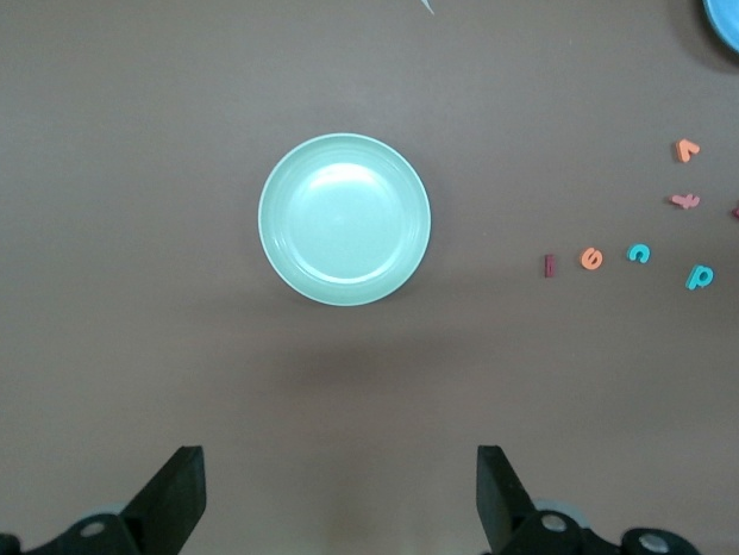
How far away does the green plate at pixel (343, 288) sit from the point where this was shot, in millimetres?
~555 mm
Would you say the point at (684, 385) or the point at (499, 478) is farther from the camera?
the point at (684, 385)
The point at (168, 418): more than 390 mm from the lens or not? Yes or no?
yes
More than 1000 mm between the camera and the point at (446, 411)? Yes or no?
no
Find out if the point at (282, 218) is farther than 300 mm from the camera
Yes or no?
yes
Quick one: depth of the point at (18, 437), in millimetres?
~601 mm
